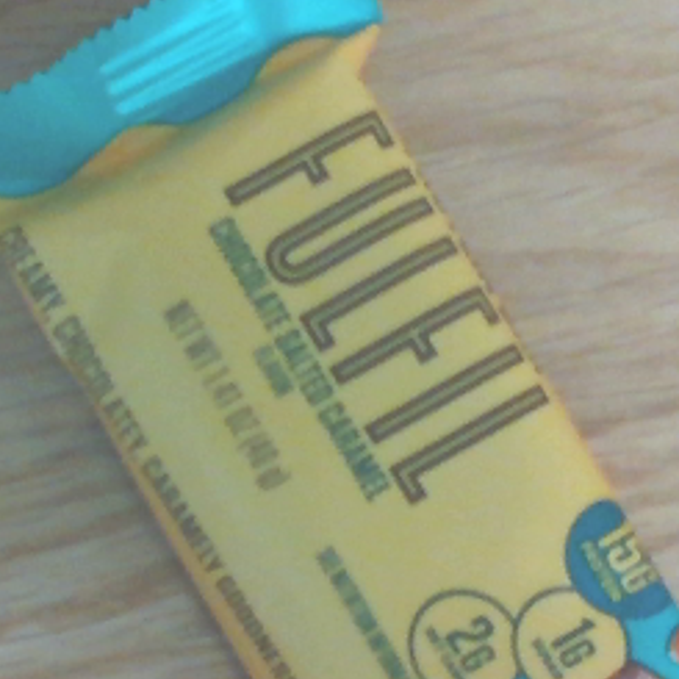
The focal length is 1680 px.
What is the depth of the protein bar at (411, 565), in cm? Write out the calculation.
Real size ≈ 4.5 cm
Edge pixels: (242, 663), (593, 461)
Size in the image = √((593 − 242)² + (663 − 461)²) = 405 px
Depth = focal length × real size ÷ size in the image = 1680 × 4.5 ÷ 405 = 18.7 cm
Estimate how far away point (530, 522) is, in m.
0.184
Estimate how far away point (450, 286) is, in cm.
18.7
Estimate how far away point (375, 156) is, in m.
0.189
